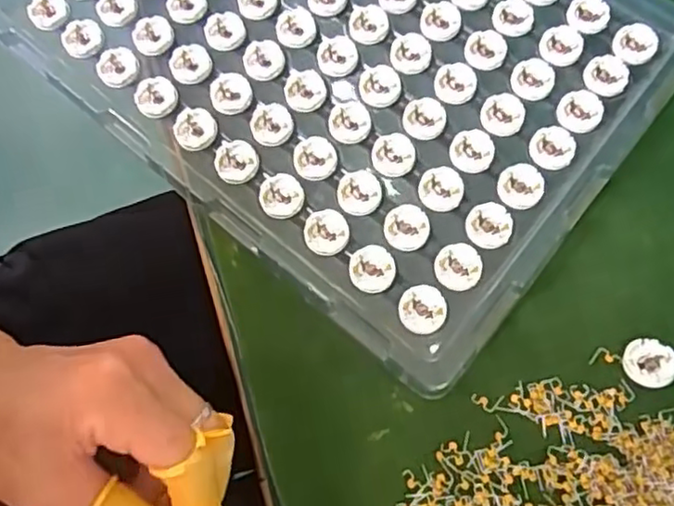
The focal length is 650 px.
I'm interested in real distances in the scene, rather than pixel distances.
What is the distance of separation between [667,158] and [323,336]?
20.9 centimetres

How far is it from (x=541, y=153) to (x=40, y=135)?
136.7 centimetres

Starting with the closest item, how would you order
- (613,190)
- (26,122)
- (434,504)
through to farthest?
(434,504) < (613,190) < (26,122)

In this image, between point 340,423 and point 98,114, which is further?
point 98,114

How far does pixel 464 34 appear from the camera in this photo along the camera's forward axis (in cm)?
36.3

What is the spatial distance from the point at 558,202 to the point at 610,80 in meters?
0.083

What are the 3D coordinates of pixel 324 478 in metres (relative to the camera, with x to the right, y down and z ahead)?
(-0.006, 0.104, 0.313)

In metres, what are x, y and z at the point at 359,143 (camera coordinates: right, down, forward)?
(0.012, -0.061, 0.349)

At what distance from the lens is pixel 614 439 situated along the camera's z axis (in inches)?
12.08

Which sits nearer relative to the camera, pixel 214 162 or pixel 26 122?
pixel 214 162

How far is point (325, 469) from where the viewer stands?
12.35 inches

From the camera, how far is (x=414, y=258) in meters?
0.330

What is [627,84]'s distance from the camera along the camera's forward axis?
35.0 cm

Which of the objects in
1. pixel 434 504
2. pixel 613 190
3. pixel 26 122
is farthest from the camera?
pixel 26 122

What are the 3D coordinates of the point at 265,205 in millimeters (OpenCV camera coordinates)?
(-38, -26, 342)

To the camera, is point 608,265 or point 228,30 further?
point 228,30

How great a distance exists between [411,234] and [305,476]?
0.416 ft

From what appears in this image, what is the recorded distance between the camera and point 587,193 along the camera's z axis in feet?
1.083

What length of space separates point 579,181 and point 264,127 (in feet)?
0.559

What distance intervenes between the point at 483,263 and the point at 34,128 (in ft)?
4.526

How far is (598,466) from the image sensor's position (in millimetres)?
304

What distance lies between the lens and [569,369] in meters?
0.317

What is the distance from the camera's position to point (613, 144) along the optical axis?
335mm
